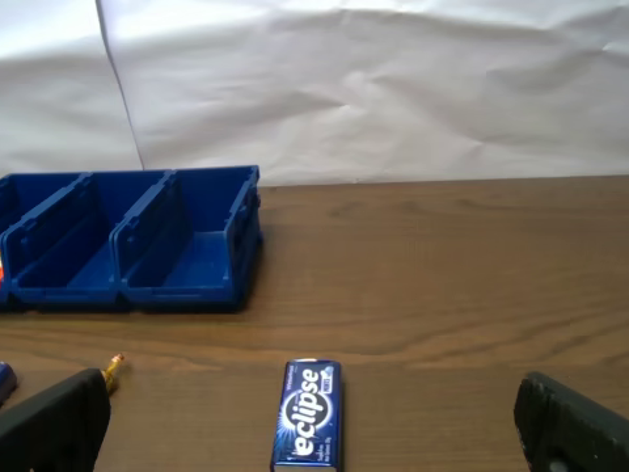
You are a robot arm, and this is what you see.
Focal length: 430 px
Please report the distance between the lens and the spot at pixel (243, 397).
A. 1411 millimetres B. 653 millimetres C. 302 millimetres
C
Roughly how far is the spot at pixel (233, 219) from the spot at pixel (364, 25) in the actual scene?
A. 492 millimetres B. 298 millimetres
B
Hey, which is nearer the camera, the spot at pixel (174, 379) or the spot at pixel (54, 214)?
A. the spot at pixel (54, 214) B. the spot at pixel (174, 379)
B
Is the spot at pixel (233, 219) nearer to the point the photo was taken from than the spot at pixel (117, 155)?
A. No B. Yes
B
